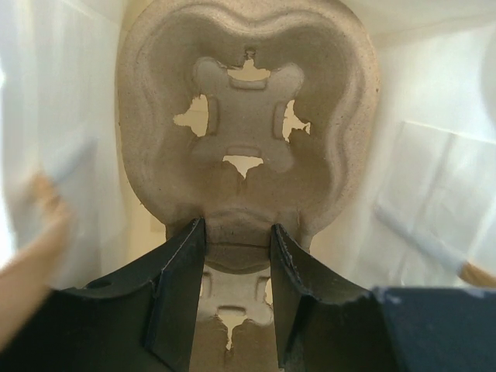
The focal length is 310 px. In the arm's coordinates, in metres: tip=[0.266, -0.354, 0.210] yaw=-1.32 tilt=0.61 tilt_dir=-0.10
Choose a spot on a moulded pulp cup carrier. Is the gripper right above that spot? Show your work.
Moulded pulp cup carrier: pixel (248, 116)
Going straight down, the gripper lands at: (236, 224)
Gap right in the picture ≈ 0.009 m
Gap up in the picture ≈ 0.049 m
Picture right, in the arm's axes = (cos(yaw), sin(yaw)) = (cos(-1.32), sin(-1.32)) = (0.248, -0.969)
Picture up, in the arm's axes = (-sin(yaw), cos(yaw)) = (0.969, 0.248)
Move = gap right * picture right + gap up * picture up = 0.009 * (0.248, -0.969) + 0.049 * (0.969, 0.248) = (0.050, 0.003) m
New position = tip + move = (0.266, -0.354) + (0.050, 0.003) = (0.316, -0.351) m
Length of the move = sqrt(0.050^2 + 0.003^2) = 0.050 m
Lined up (within 0.02 m)? 0.050 >= 0.02, so no
